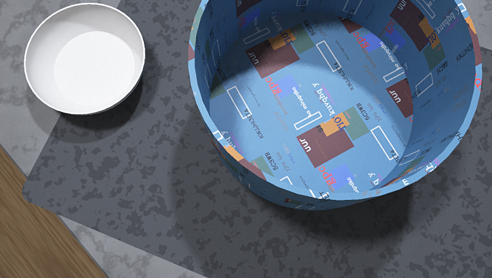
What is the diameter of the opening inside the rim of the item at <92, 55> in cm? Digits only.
8.8
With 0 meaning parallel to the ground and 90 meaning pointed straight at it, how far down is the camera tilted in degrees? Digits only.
76
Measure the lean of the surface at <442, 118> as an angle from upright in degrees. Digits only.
1
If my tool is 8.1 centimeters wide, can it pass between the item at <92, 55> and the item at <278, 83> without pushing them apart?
nope
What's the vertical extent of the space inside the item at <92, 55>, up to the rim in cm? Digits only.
2.1
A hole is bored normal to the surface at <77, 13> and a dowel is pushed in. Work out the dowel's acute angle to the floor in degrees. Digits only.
23
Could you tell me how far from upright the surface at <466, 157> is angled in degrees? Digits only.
90
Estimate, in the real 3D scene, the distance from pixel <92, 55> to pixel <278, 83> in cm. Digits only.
15.0
